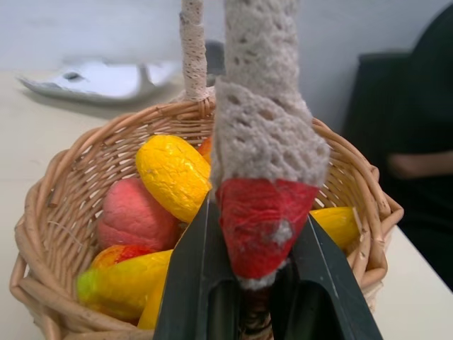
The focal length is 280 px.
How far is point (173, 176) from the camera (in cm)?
18.6
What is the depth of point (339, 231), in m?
0.146
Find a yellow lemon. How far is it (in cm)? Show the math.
Position in the image: (173, 173)
Edge pixels: (154, 198), (195, 149)
Apparent size = sqrt((195 - 154)**2 + (198 - 149)**2) = 64 px
Real size ~ 4.5 cm
Depth = focal length * real size / apparent size = 280 * 4.5 / 64 = 19.7 cm
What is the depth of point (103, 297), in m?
0.148
